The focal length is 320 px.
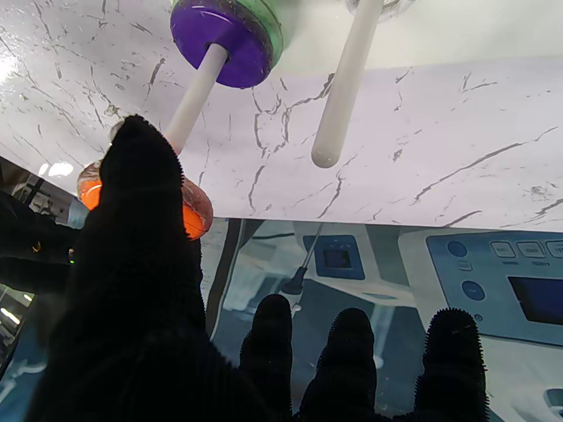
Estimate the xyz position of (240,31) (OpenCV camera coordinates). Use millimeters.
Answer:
(-18, -80, 144)

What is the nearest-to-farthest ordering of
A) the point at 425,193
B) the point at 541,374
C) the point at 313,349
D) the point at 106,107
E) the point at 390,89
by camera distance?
the point at 390,89
the point at 425,193
the point at 106,107
the point at 541,374
the point at 313,349

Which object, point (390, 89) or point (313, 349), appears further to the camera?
point (313, 349)

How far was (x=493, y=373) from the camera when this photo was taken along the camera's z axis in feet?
1.28

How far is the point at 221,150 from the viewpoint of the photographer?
0.33 meters

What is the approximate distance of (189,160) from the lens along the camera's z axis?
1.226 ft

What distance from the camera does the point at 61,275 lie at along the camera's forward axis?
0.25 meters

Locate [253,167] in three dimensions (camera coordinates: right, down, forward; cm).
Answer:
(-3.0, -4.6, 33.8)

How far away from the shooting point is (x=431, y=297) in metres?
0.47

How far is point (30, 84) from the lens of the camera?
0.33 metres

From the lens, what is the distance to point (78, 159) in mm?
492

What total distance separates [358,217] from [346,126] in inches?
10.30

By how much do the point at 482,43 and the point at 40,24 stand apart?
29.9cm

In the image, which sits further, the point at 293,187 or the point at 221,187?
the point at 221,187

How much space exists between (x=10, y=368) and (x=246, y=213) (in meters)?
0.95

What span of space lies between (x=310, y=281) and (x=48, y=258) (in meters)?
0.42

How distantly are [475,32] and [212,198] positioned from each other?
36.7cm

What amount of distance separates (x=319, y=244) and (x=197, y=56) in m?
0.49

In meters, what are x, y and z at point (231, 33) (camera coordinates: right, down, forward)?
(-0.023, -0.080, 0.146)

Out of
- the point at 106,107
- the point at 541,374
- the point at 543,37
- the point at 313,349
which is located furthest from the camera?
the point at 313,349

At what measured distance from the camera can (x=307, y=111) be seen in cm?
23.8

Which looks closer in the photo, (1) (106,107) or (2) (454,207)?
(2) (454,207)

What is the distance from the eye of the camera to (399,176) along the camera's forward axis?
0.27 m
